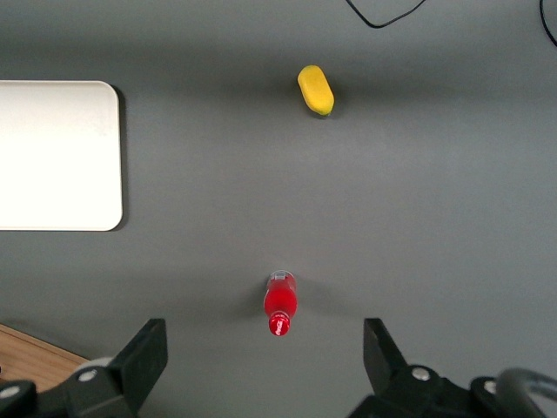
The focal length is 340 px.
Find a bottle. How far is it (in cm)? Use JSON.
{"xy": [281, 300], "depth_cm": 49.4}
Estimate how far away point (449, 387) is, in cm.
9.6
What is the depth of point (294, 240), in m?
0.620
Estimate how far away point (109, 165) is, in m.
0.606
